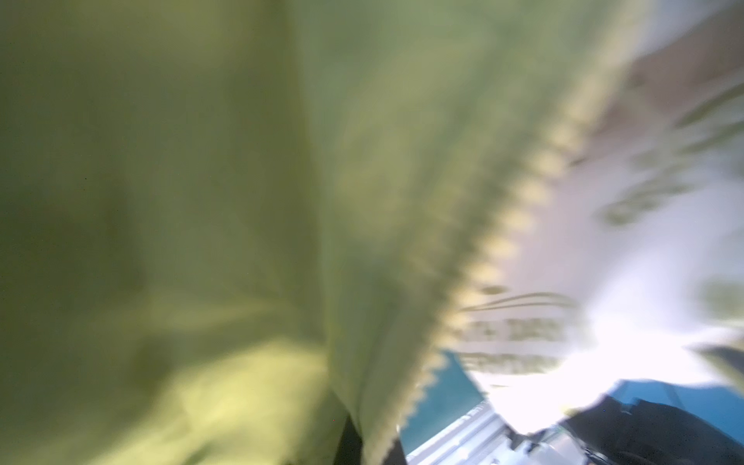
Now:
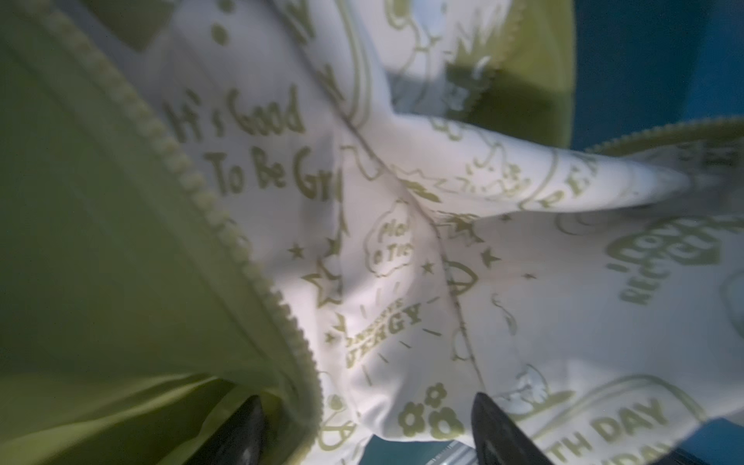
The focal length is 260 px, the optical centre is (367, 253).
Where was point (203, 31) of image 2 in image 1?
out of view
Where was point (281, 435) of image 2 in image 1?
moved
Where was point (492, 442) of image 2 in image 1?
on the gripper
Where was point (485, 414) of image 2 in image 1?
on the gripper
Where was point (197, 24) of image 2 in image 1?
out of view
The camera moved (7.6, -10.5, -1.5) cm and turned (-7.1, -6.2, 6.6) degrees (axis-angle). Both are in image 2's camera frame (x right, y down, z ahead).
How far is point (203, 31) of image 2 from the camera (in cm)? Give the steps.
In image 1: out of view, so can't triangulate
Depth ≈ 6.1 cm
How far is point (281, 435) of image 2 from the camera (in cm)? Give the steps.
In image 1: it moved, so can't triangulate
Depth ≈ 8.1 cm
